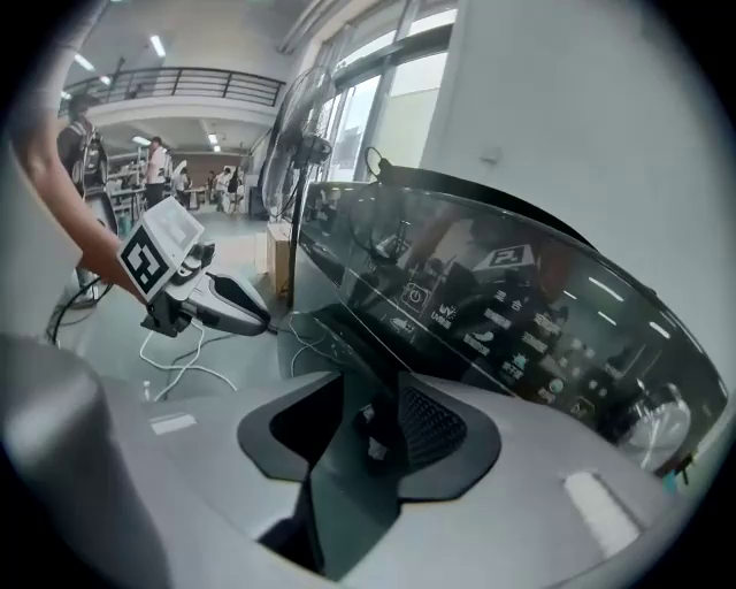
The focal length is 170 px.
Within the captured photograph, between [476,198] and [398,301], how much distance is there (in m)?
0.098

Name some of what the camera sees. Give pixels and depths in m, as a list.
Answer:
- control panel [505,322]: 0.083 m

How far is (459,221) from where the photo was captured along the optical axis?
0.318 feet

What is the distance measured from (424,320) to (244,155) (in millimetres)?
5533

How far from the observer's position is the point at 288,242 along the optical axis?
3.524 ft

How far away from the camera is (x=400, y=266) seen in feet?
0.439

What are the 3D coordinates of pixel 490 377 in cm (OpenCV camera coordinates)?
(7.7, 5.7, 8.9)

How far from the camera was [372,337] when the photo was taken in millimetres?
170

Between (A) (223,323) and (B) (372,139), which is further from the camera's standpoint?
(B) (372,139)

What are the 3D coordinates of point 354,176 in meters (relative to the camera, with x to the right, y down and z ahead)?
(-0.145, -1.167, 1.636)

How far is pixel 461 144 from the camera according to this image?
0.646m

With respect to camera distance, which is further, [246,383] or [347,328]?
[246,383]

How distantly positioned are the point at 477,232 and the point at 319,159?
3.006 feet

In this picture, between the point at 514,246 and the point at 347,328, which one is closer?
the point at 514,246

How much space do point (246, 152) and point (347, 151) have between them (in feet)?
12.066

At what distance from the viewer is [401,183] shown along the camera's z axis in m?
0.127

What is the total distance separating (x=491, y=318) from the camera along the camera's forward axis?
8.9 centimetres

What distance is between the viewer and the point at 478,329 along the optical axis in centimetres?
9.5
